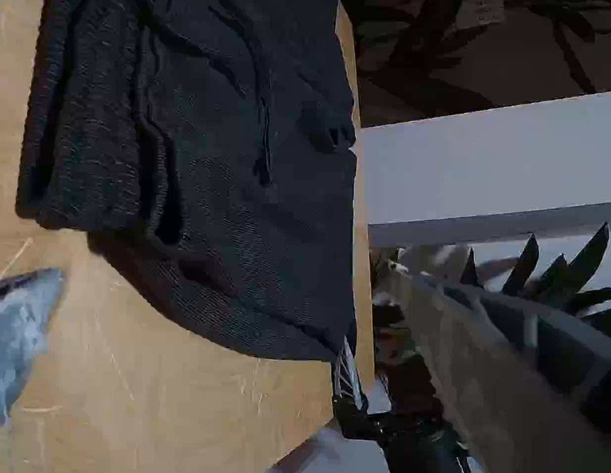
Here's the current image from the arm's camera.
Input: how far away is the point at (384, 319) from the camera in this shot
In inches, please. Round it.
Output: 49 in
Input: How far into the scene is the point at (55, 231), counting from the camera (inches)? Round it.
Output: 7 in
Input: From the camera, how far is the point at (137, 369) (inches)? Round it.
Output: 9 in
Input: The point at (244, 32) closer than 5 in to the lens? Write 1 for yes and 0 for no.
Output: 0
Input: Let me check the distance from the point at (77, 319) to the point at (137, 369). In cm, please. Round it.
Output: 5 cm
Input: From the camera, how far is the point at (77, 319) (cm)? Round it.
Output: 20 cm
